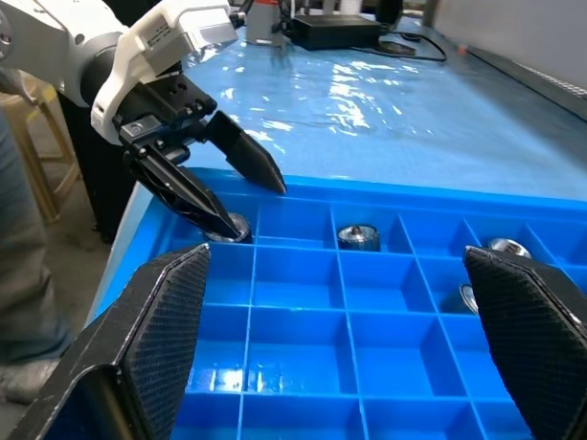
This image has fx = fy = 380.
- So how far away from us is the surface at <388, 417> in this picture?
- 17.5 centimeters
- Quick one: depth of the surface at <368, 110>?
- 54.9 centimeters
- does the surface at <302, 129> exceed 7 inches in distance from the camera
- yep
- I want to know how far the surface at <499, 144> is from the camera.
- 50.9 centimeters
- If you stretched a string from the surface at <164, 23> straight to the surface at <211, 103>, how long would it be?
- 6.2 centimeters
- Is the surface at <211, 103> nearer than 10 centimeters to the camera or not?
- nope
